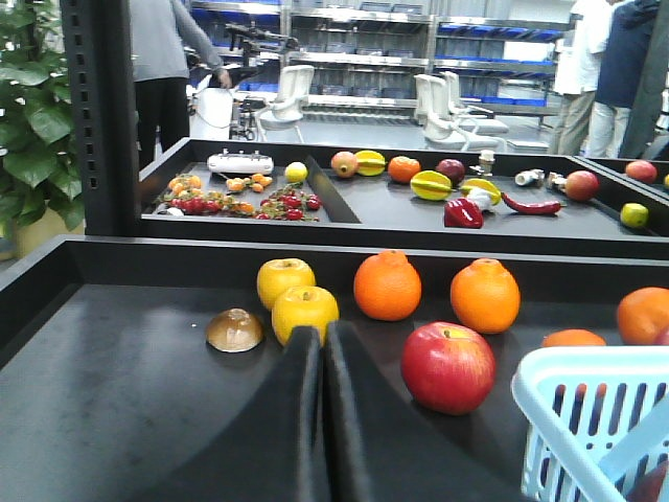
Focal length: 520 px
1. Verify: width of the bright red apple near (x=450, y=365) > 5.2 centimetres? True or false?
True
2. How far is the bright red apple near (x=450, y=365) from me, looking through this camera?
Approx. 50 centimetres
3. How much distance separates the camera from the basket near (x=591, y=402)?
Approx. 39 centimetres
